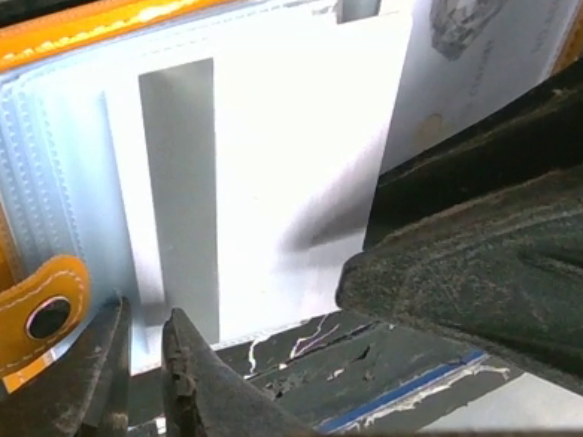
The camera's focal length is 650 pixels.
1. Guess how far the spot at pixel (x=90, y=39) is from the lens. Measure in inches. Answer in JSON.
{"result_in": 3.8}
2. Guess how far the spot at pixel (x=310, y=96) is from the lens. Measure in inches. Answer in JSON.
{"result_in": 4.9}
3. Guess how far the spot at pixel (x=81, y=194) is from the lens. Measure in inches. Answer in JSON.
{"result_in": 4.4}
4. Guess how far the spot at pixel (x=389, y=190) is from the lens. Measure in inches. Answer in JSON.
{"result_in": 6.0}
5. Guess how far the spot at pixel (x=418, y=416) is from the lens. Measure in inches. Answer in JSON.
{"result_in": 13.3}
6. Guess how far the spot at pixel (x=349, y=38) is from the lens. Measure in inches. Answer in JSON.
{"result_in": 4.8}
